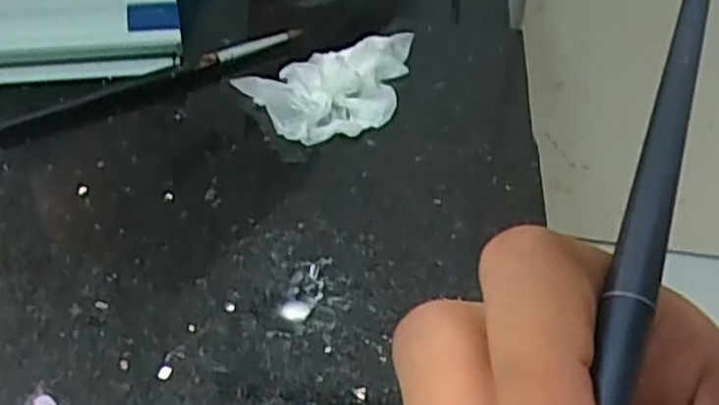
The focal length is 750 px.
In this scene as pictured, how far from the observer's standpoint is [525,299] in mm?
114

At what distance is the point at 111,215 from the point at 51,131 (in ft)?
0.187

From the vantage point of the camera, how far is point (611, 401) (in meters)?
0.113

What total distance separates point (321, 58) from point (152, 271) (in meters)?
0.128

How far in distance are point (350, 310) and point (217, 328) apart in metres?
0.040

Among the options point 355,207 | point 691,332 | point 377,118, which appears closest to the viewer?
point 691,332

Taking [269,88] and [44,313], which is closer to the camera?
[44,313]

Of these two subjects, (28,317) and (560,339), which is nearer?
(560,339)

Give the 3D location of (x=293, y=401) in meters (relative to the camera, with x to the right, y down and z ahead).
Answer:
(-0.018, 0.054, 0.204)

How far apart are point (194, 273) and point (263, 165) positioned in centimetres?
6.4

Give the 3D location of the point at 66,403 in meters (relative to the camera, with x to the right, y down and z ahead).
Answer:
(-0.078, 0.053, 0.198)

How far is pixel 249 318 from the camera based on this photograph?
0.225m

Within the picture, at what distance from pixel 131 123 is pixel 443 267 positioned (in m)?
0.140

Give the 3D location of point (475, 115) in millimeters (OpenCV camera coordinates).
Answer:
(50, -37, 320)

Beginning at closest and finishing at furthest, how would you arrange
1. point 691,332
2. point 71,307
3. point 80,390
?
point 691,332 < point 80,390 < point 71,307

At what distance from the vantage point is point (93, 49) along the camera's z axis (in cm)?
31.5

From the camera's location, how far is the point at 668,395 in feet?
0.443

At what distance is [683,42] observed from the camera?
0.487 feet

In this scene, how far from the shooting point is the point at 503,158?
0.979 ft

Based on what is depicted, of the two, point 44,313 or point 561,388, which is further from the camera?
point 44,313

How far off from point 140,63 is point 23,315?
0.140 m

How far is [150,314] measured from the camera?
0.737 ft

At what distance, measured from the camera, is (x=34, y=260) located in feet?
0.781
